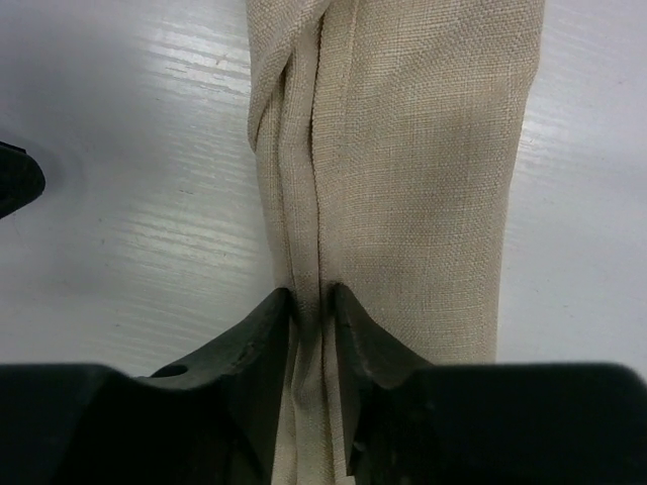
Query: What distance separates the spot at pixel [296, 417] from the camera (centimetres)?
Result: 16.3 cm.
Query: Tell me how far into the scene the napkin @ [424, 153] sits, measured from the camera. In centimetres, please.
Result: 14.1 cm.
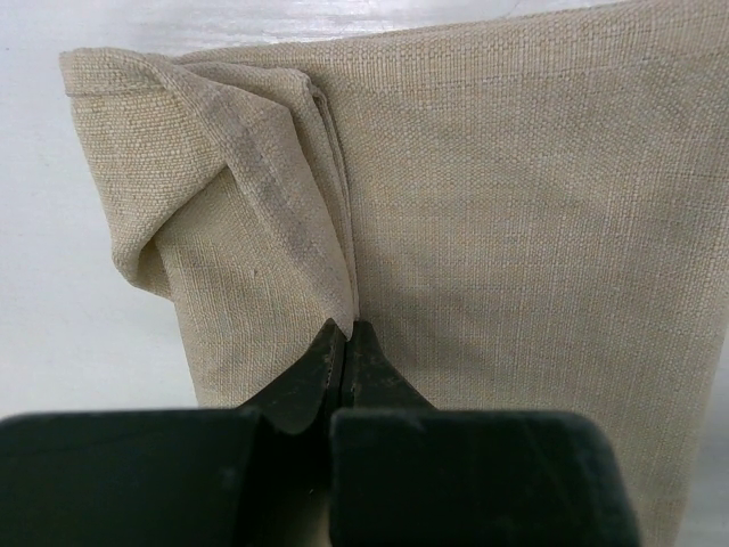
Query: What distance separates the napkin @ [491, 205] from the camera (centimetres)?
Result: 13.0 cm.
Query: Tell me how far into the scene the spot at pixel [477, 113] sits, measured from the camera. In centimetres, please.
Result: 11.7 cm.
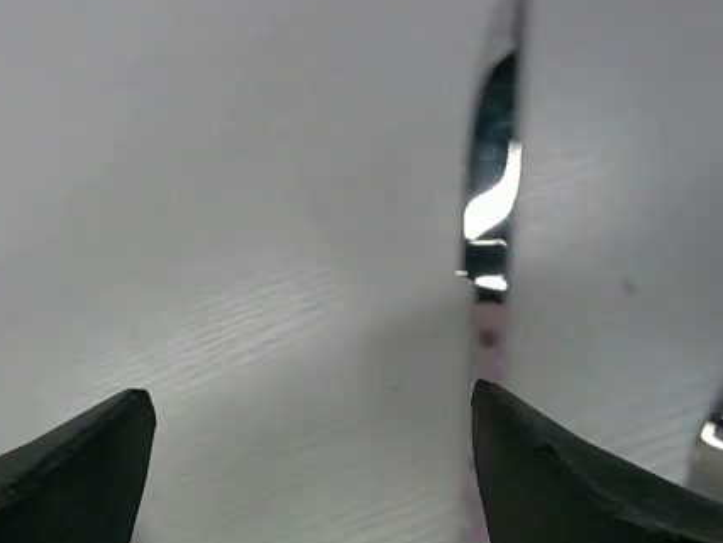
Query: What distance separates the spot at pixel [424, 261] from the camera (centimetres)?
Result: 25.2 cm.
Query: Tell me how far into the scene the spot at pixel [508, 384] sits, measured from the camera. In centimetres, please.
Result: 24.7 cm.
